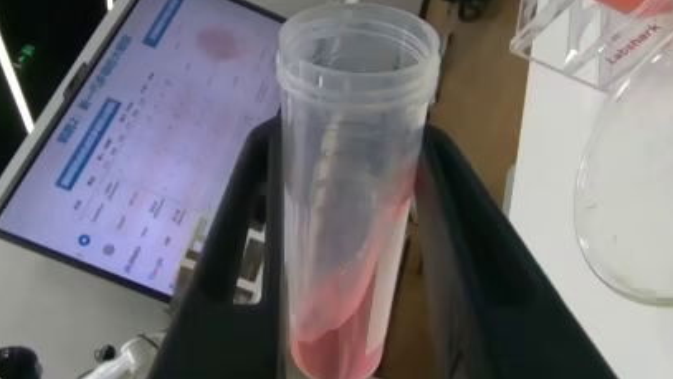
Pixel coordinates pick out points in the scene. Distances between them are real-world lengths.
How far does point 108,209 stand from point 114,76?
83.3 centimetres

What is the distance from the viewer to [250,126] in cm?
312.6

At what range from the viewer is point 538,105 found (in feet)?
1.43

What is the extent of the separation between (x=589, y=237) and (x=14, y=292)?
10.092 ft

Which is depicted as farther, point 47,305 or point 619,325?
point 47,305

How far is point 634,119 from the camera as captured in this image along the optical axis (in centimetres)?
32.0

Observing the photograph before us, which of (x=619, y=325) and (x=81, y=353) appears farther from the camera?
(x=81, y=353)

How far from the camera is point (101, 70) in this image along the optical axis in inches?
120.39

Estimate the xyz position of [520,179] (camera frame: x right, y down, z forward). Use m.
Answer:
(0.140, -0.008, 0.418)

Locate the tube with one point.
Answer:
[346,229]

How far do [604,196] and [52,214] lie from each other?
287.3 cm

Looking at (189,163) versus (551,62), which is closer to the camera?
(551,62)

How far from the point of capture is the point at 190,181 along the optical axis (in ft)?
9.55

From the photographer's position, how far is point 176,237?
9.114ft

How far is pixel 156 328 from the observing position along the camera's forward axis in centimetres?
282.5

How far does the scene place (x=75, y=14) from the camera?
6.02 m

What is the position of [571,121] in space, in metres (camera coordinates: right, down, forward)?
(0.164, -0.048, 0.382)

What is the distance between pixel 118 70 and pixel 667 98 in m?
3.22
